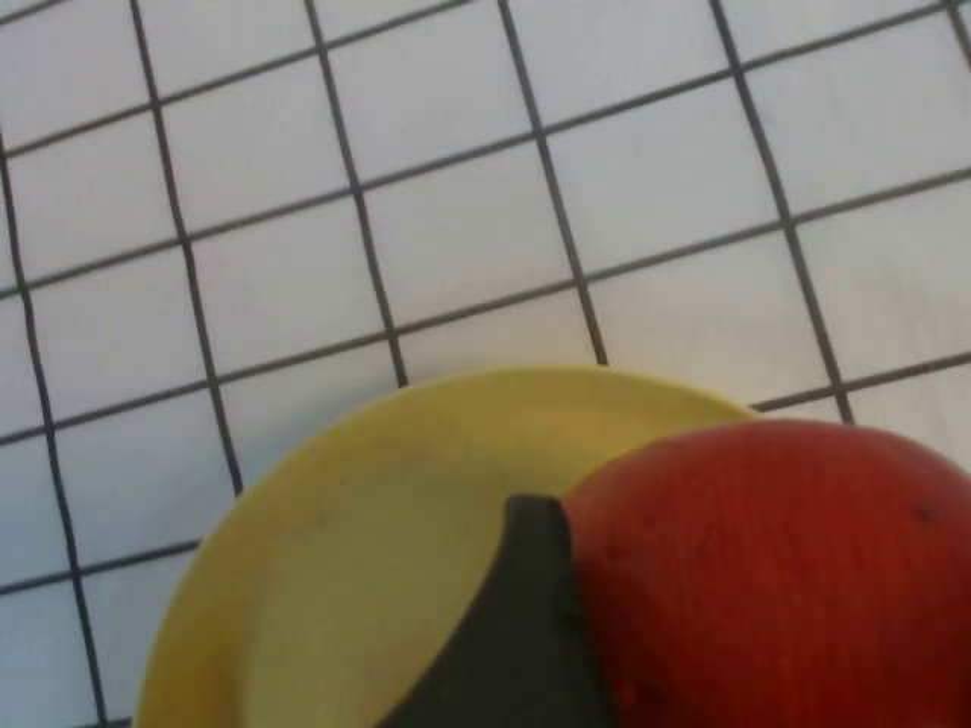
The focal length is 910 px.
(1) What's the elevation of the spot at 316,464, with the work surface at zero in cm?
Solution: 1.5 cm
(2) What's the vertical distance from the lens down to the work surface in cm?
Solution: 21.4 cm
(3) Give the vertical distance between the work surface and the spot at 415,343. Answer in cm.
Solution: 0.0 cm
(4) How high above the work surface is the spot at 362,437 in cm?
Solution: 1.5 cm
